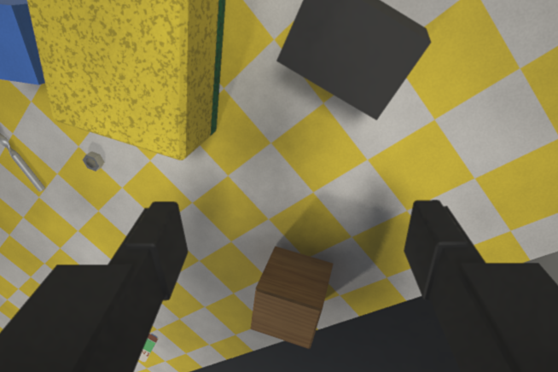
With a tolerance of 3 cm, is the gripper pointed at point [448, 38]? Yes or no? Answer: No
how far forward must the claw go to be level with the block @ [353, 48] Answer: Looks like 2.8 cm.
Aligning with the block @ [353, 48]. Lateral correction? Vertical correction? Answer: Just 1.9 cm right and 5.2 cm up.
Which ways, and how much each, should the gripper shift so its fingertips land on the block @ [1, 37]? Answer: 12.2 cm left, 5.1 cm up and 6.3 cm forward.
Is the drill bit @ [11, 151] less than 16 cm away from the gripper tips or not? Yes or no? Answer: No
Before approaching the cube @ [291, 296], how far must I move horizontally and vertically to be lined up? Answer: The move is 0.2 cm left and 6.8 cm down.
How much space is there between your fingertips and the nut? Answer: It measures 15.6 cm.
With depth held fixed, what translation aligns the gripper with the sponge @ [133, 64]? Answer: That's 6.1 cm left and 4.4 cm up.
